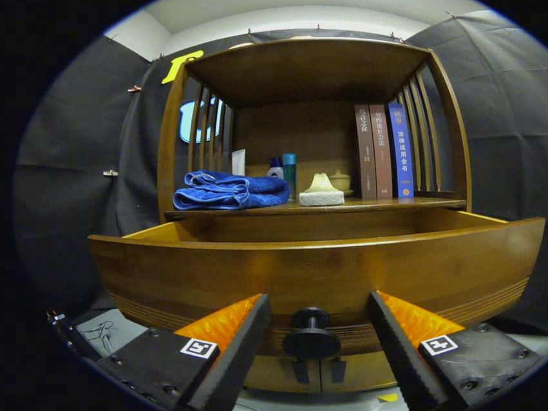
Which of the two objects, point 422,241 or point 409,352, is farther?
point 422,241

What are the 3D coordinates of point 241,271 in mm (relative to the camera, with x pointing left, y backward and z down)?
(25, -143, 53)

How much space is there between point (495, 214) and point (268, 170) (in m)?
0.906

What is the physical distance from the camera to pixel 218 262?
0.146m

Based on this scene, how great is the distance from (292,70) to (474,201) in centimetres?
90.9

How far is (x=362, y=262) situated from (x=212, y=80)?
0.585 meters

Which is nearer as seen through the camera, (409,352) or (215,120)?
(409,352)

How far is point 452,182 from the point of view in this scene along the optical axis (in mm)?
722

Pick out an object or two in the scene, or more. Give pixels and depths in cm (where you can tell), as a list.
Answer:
- folded blue towel (226,191): 34.1 cm
- wooden drawer (314,265): 13.4 cm
- white sponge-like block (321,200): 31.6 cm
- wooden shelf roof (308,69): 41.7 cm
- dark round knob (310,337)

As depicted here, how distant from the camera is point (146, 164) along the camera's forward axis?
1125 millimetres

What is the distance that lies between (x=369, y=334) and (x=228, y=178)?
35.1 centimetres

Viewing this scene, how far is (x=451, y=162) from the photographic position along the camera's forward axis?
719 mm

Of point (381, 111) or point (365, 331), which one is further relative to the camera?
point (381, 111)

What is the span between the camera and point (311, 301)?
135 millimetres

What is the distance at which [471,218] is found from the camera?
0.614ft

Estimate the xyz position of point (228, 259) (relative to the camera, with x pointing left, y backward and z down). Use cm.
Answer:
(3.4, -14.5, 4.3)

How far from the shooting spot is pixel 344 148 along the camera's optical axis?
0.611 m

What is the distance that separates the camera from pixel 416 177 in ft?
1.413
